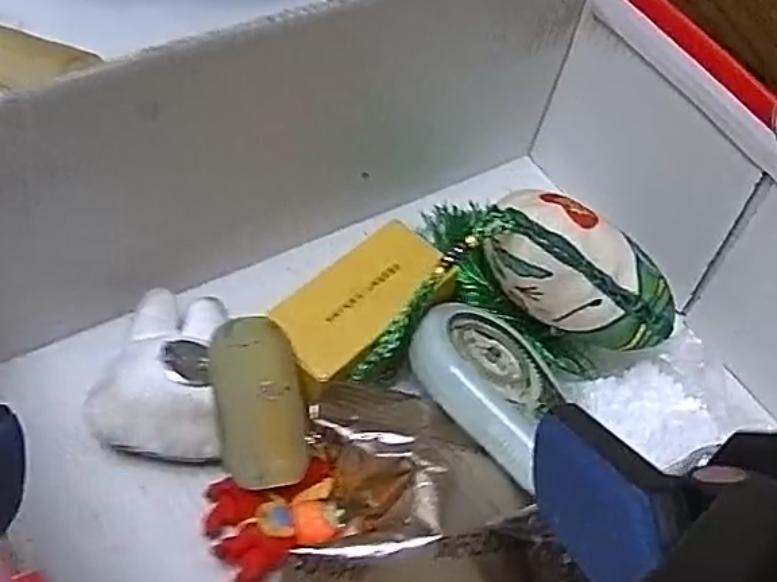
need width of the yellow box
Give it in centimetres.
2.8
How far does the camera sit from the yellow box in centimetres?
32.4
